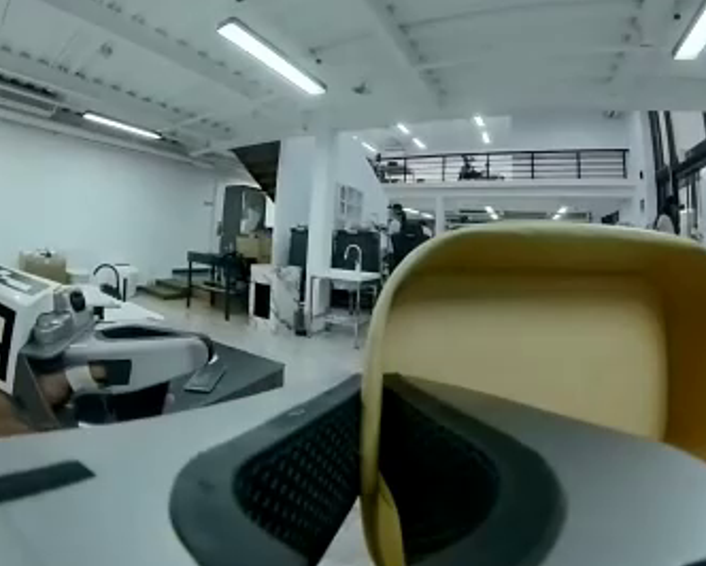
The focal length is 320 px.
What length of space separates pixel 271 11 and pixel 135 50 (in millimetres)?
1707

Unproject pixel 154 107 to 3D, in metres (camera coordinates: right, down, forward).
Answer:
(-3.007, -2.434, 3.865)

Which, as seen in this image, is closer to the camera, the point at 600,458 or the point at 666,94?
the point at 600,458

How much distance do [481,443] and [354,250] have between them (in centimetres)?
396.1

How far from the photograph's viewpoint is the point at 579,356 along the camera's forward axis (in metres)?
0.11

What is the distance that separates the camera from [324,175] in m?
3.96

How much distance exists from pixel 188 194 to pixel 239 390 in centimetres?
530.7

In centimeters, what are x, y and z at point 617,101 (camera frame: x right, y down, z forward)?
(271.6, -175.1, 226.4)

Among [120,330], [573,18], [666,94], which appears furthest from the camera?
[666,94]

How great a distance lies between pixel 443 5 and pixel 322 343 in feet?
11.66

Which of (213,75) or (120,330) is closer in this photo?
(120,330)

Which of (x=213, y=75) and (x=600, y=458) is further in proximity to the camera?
(x=213, y=75)

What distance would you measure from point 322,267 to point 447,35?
118.15 inches

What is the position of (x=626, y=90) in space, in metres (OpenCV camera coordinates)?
(2.790, -1.843, 2.172)

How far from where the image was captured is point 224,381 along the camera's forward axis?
3.038ft

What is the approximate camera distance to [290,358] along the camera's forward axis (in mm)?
3246

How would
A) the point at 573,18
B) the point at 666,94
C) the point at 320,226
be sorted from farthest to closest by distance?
1. the point at 320,226
2. the point at 666,94
3. the point at 573,18

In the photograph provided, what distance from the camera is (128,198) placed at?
4619 mm

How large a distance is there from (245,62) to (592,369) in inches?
146.42

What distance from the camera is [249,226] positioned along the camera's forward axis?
490.8 centimetres

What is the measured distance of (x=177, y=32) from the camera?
2197 millimetres

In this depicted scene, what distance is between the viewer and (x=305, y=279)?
4358mm

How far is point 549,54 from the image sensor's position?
6.757 ft
